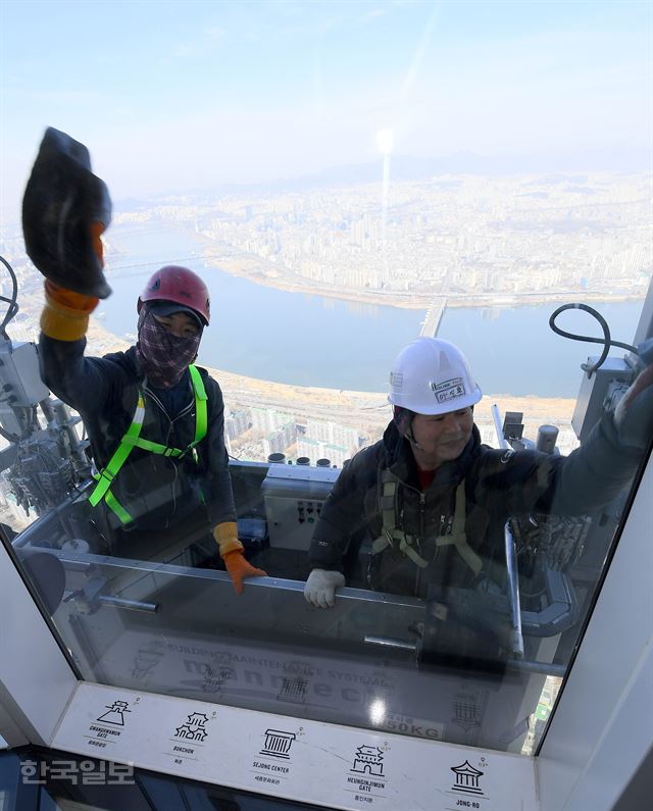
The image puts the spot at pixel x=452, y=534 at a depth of 1.52 metres.
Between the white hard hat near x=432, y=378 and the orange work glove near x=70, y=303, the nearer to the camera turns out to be the orange work glove.
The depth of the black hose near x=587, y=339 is 1.38 metres.
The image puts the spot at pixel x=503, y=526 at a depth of 1.53 metres.
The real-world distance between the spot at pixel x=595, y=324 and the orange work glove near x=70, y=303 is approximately 1.21 metres.
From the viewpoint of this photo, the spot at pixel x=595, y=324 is 1.41 metres away.
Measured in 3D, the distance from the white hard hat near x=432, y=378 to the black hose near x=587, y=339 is 0.39 metres.
